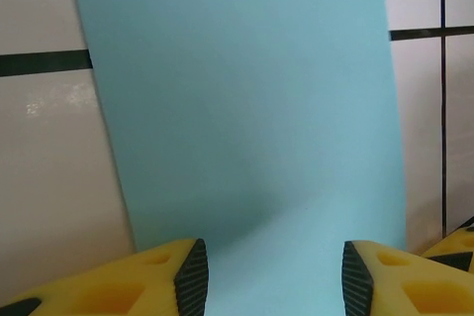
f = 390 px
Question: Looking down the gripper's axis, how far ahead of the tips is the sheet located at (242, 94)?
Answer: 29 mm or so.

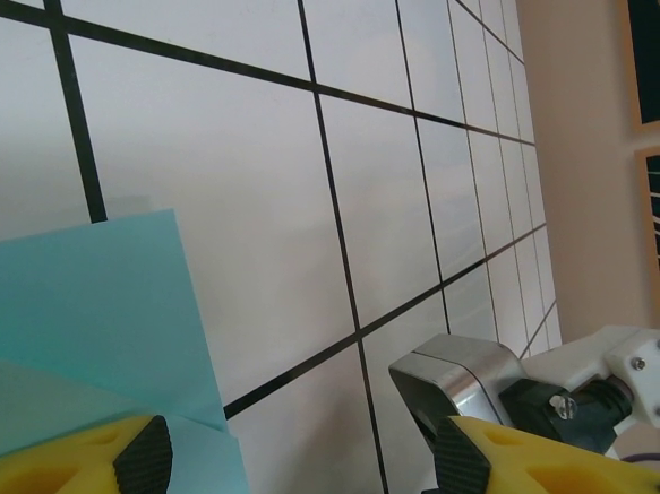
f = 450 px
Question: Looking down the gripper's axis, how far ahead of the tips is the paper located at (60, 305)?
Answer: 8 mm or so.

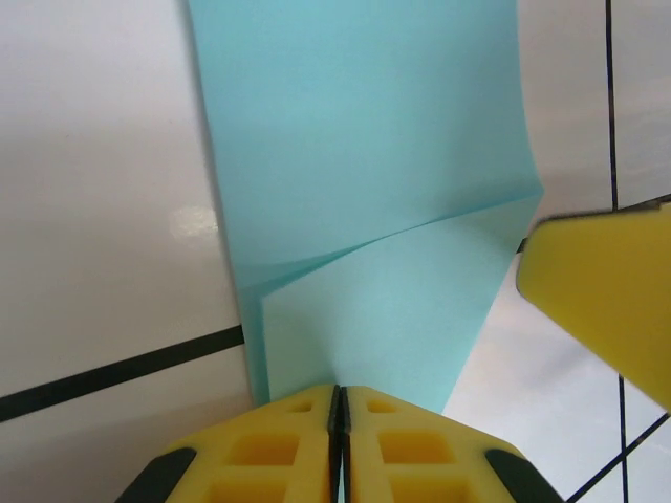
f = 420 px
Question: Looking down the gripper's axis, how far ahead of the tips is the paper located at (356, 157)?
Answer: 25 mm or so.

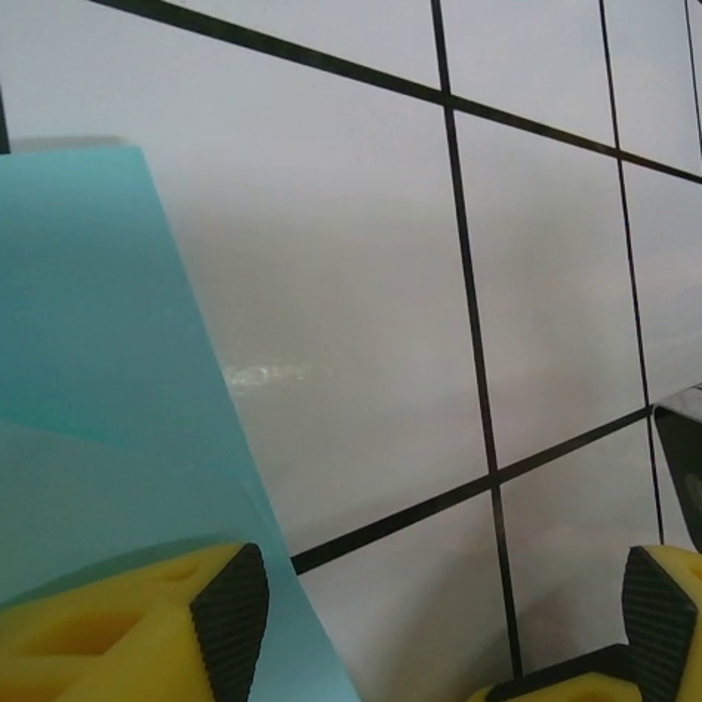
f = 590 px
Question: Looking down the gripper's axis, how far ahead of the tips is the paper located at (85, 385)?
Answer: 6 mm or so.

